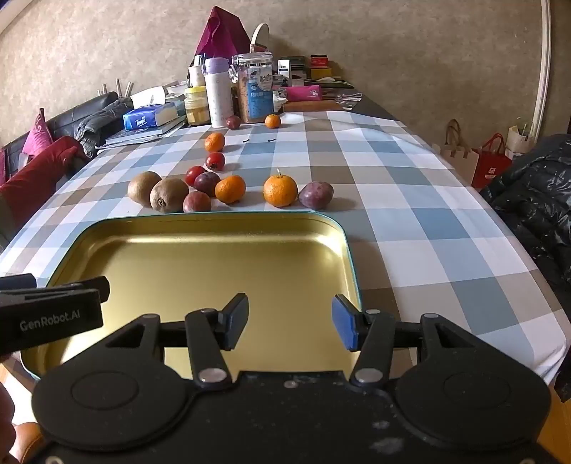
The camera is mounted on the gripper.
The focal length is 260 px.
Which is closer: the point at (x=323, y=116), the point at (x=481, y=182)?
The point at (x=323, y=116).
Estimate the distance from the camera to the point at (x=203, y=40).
0.838 metres.
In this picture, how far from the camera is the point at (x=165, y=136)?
0.636 metres.
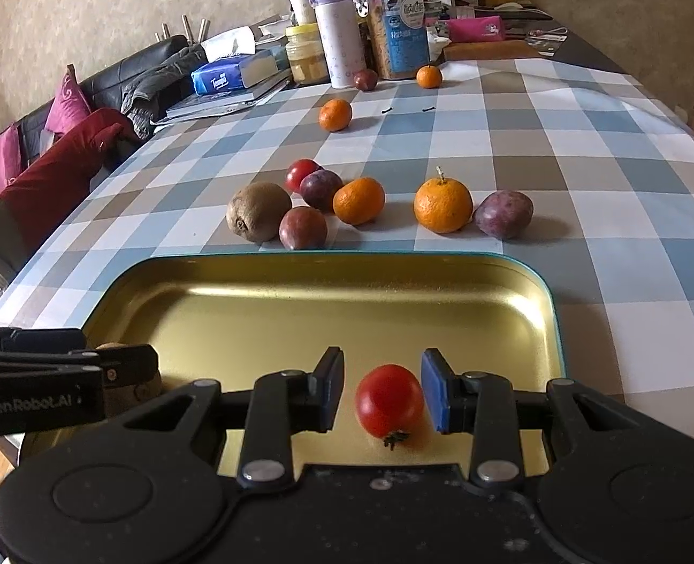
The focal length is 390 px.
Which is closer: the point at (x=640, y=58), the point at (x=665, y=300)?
The point at (x=665, y=300).
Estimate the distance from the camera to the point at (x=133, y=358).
0.163 metres.
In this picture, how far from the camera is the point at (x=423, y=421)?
0.183 metres.
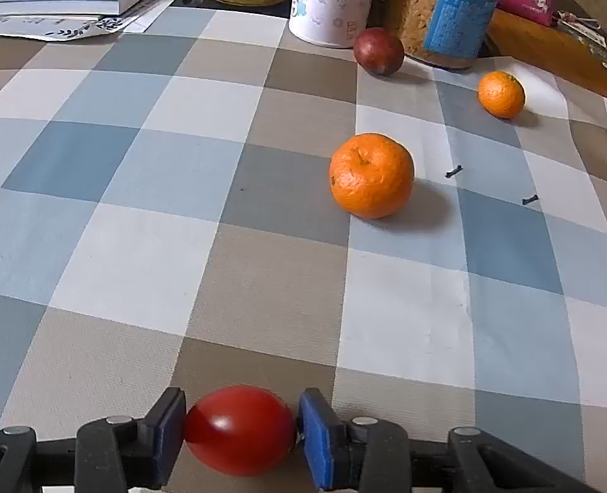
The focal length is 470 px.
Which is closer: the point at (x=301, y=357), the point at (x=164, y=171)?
The point at (x=301, y=357).
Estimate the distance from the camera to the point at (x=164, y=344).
0.179 metres.
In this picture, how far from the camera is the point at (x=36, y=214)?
0.211 metres.
